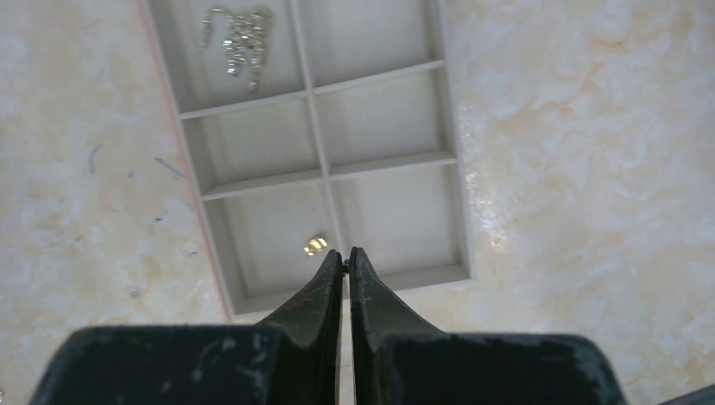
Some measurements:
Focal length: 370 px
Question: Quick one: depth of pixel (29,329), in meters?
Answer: Roughly 0.280 meters.

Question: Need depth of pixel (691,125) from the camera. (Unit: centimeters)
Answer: Roughly 23.3 centimeters.

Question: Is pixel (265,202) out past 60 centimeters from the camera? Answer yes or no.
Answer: no

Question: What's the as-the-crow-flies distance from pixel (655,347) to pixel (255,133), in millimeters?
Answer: Estimated: 332 millimeters.

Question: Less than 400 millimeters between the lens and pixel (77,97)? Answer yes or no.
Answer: yes

